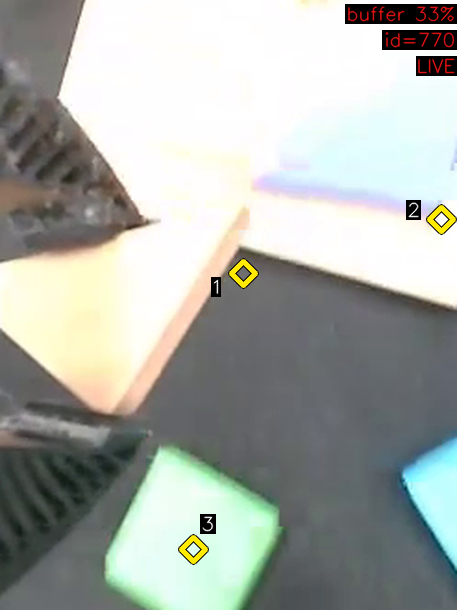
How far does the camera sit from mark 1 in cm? 21.9
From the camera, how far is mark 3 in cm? 20.9
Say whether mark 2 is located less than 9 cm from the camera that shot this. No.
